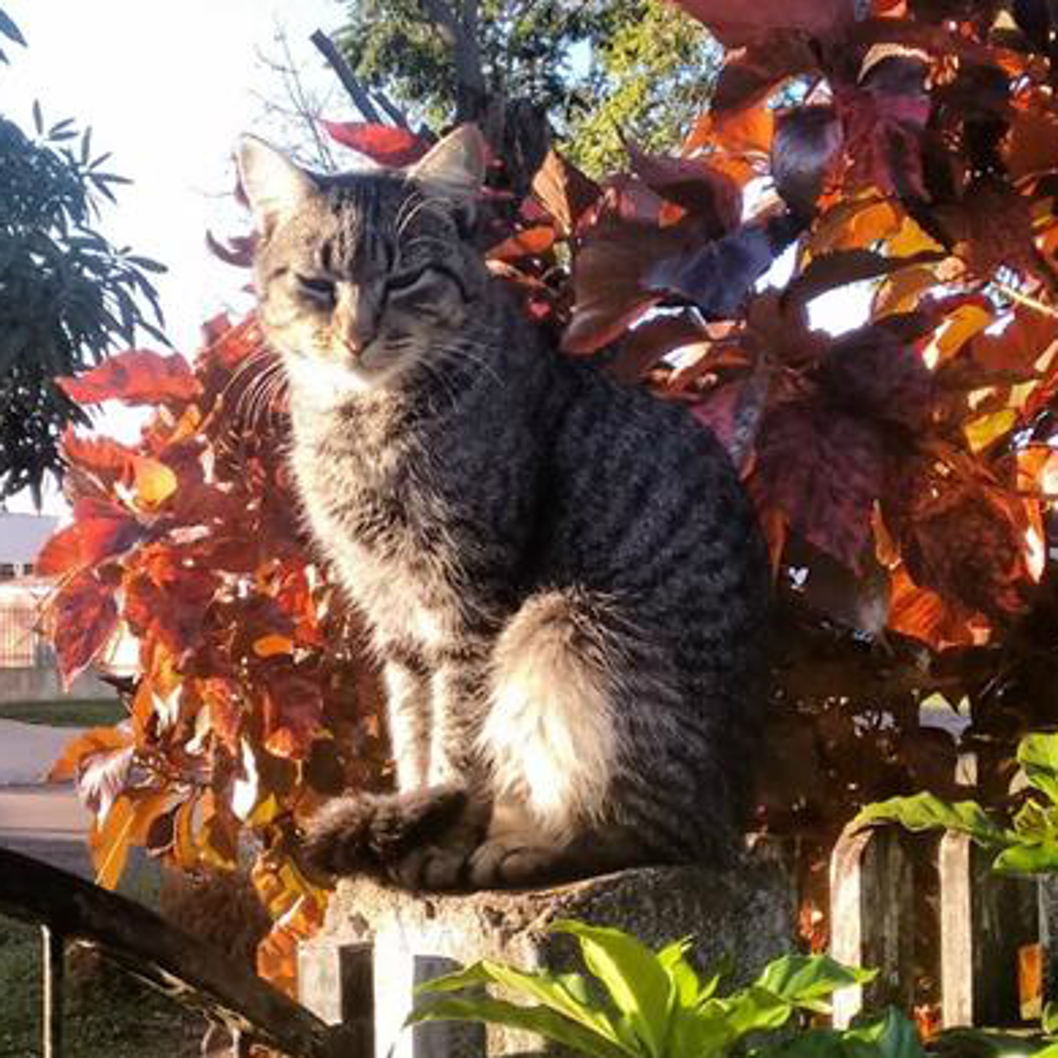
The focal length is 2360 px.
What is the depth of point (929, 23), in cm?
122.9
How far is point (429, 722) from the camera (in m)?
1.399
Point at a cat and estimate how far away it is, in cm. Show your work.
Pixel: (503, 549)
Endpoints: (345, 174), (638, 864)
Apparent size = sqrt((638 - 345)**2 + (864 - 174)**2) = 750 px
Physical size ~ 44.1 cm
Depth = focal length * physical size / apparent size = 2360 * 44.1 / 750 = 138.8 cm
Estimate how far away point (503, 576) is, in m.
1.389
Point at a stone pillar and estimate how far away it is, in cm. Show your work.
Pixel: (524, 939)
Endpoints: (378, 1032), (785, 869)
Apparent size = sqrt((785 - 378)**2 + (1032 - 869)**2) = 438 px
Physical size ~ 22.7 cm
Depth = focal length * physical size / apparent size = 2360 * 22.7 / 438 = 122.3 cm
